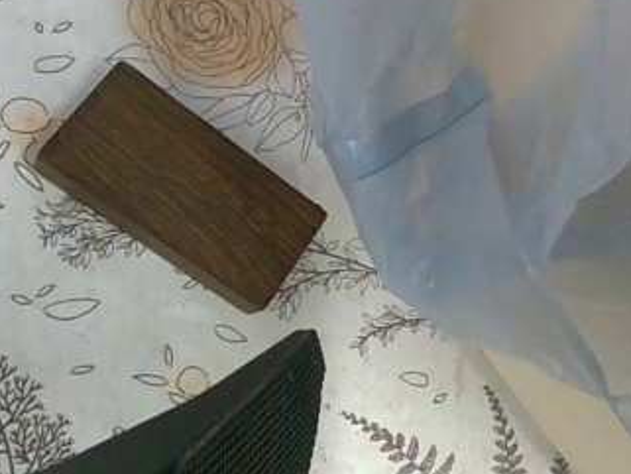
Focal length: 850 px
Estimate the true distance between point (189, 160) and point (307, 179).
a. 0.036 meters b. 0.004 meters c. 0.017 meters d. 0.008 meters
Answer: a.
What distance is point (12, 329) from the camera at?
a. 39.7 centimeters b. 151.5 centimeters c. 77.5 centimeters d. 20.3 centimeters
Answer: d.
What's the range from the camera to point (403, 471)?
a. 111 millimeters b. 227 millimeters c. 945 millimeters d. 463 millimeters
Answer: b.
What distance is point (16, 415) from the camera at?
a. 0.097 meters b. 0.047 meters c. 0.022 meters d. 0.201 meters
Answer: d.
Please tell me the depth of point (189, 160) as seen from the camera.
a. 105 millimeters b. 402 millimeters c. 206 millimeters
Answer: c.
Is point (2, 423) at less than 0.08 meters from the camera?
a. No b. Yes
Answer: a.
